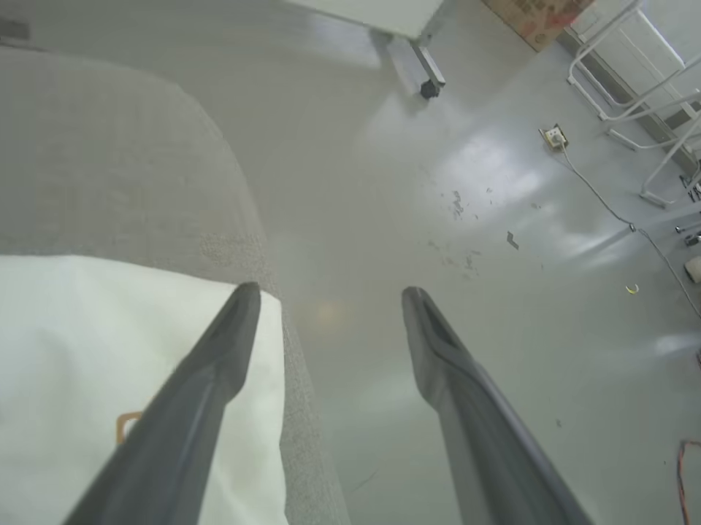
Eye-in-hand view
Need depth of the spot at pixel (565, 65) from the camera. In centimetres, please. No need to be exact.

224 centimetres

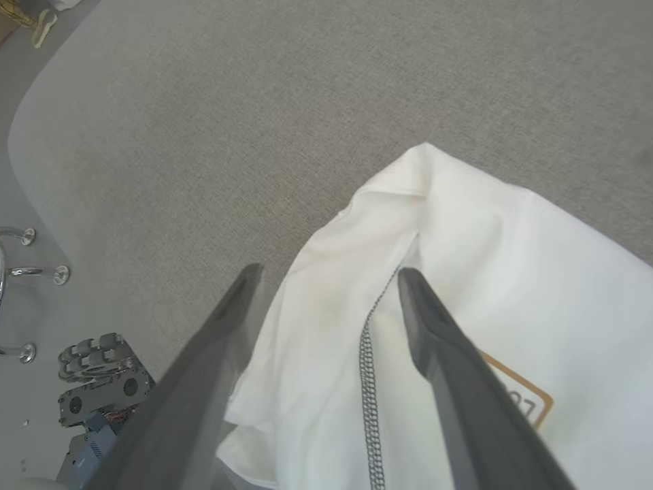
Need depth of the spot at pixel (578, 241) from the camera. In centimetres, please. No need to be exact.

16 centimetres

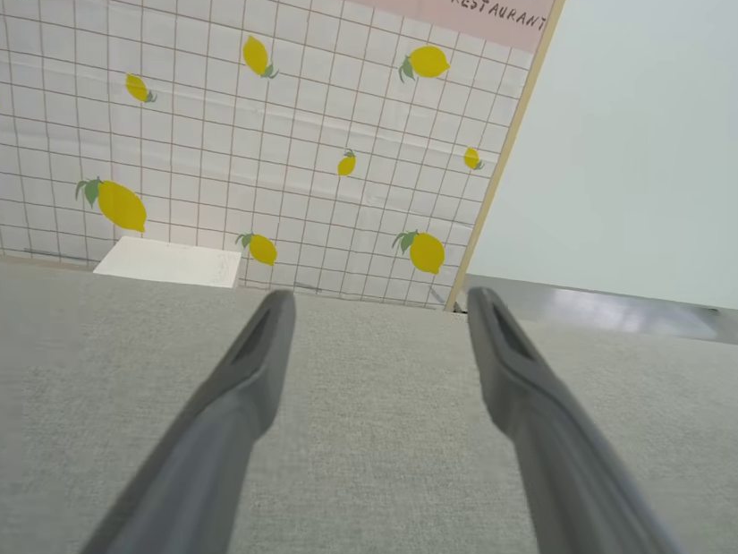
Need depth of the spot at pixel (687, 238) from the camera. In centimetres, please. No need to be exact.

120 centimetres

